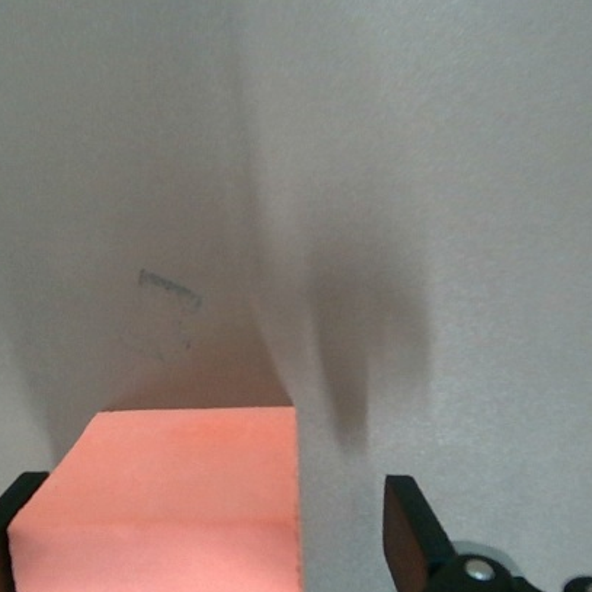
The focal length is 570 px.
**Question:** Under 0.04 m from my fingertips to the orange block? Answer yes or no.
**Answer:** No.

